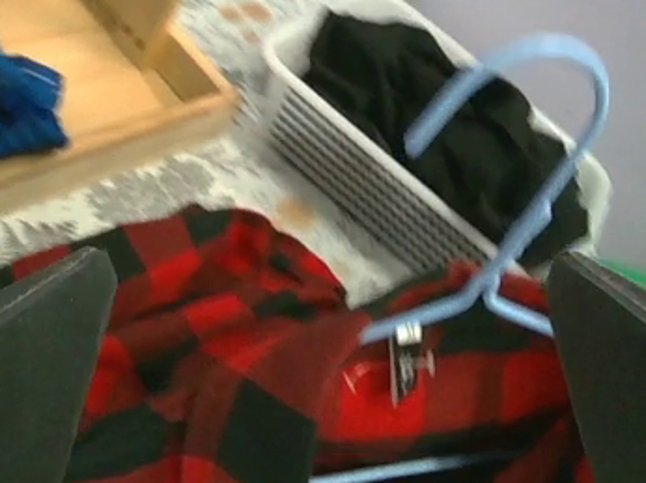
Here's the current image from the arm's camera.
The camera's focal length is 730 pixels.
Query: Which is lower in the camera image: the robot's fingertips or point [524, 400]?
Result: Point [524, 400]
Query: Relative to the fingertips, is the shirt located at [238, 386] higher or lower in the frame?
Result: Lower
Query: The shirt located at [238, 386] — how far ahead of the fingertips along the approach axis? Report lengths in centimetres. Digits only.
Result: 1.6
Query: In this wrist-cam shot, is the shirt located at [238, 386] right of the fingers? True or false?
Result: False
